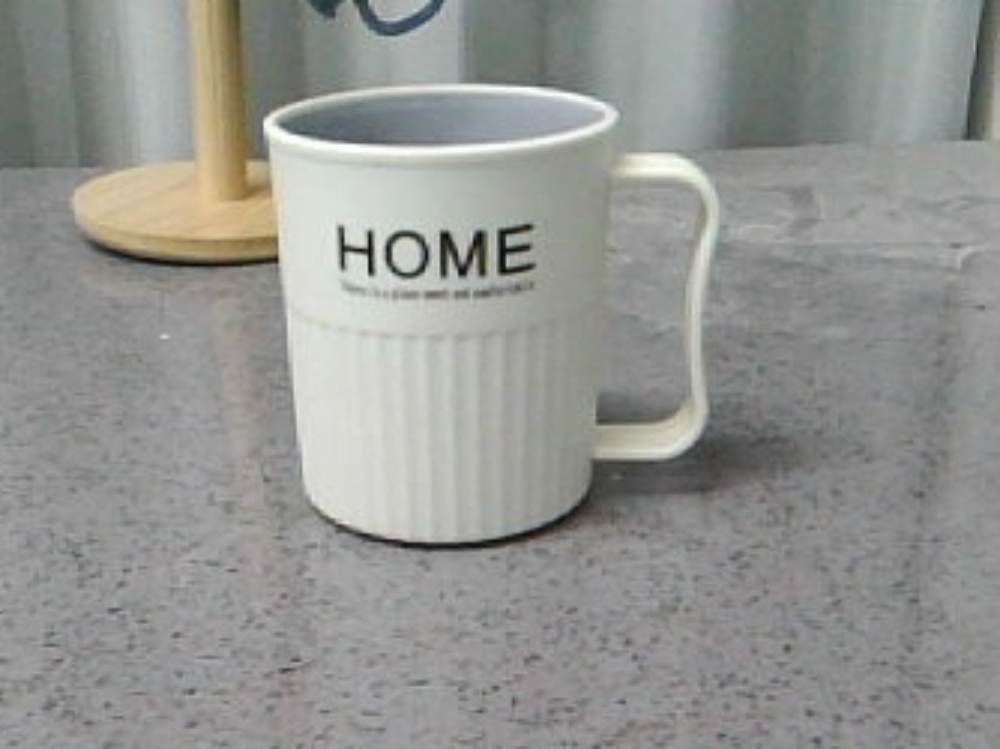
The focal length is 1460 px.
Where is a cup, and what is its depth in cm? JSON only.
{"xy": [438, 208], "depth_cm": 30.0}
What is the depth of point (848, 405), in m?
0.427
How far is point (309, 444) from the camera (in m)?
0.355
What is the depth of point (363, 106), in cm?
35.6
